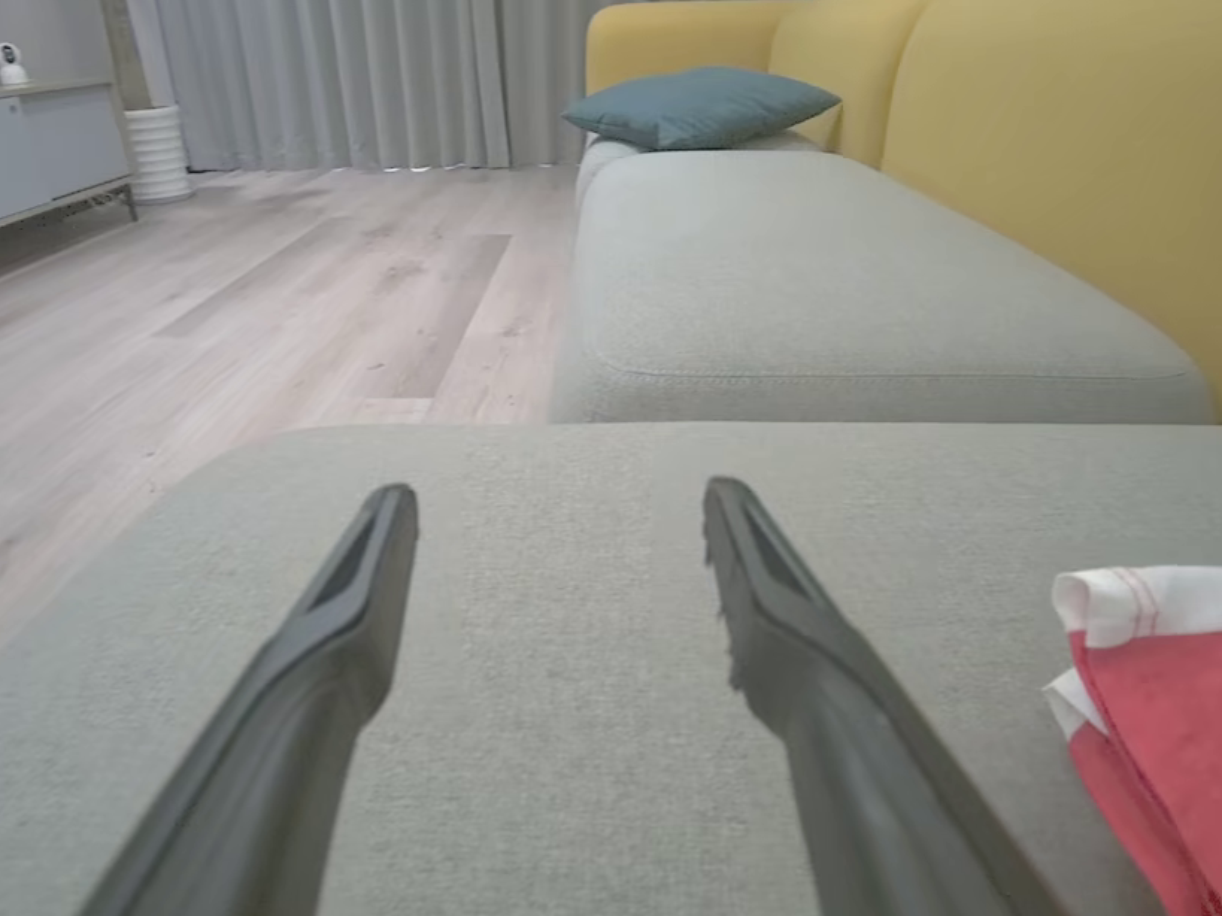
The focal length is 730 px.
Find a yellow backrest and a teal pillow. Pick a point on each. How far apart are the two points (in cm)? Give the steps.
Yellow backrest: at (1209, 112), depth: about 64.9 cm
Teal pillow: at (699, 108), depth: about 157.2 cm
Offset in the image plane: about 51.3 cm
Depth offset = 157.2 - 64.9 = 92.3 cm
Straight-line distance = sqrt(offset in the image plane^2 + depth offset^2) = sqrt(51.3^2 + 92.3^2) = 105.6 cm
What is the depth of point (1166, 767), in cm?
16.3
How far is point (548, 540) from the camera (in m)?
0.341
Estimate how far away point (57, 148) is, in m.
2.333
